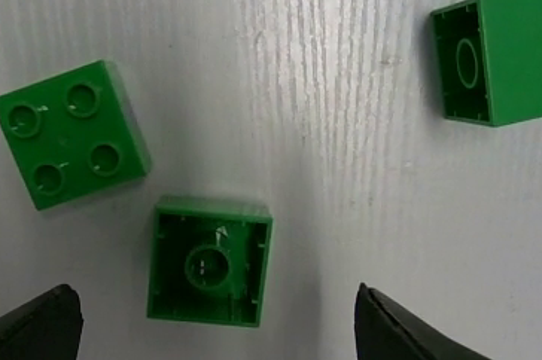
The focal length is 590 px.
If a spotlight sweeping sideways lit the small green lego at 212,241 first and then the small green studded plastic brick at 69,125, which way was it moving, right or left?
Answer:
left
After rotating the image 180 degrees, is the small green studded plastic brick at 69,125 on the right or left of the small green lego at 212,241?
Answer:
right
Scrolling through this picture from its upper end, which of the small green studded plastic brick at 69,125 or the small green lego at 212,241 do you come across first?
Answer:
the small green studded plastic brick
